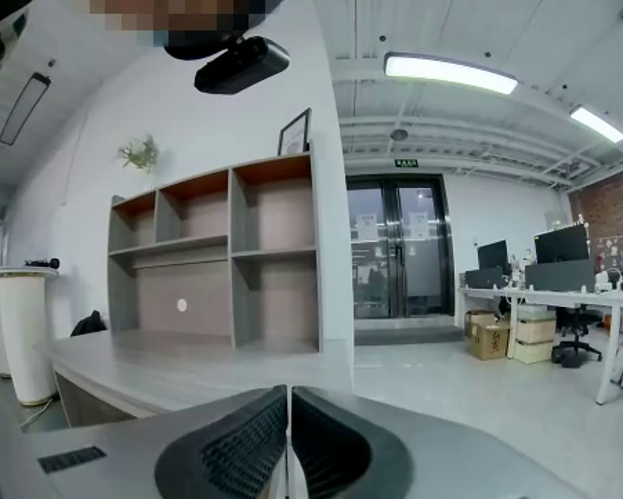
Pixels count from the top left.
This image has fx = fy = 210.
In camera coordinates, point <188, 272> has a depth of 834 millimetres.
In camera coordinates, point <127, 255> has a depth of 792 millimetres.
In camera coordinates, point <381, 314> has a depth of 3988 millimetres.
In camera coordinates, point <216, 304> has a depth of 802 millimetres.
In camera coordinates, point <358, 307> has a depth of 4012 millimetres.
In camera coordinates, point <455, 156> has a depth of 3850 millimetres.
